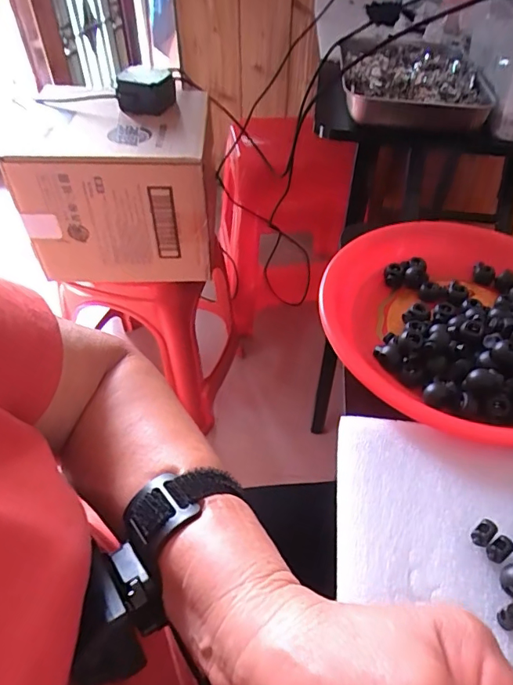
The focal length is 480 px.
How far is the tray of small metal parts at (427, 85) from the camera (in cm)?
68.2
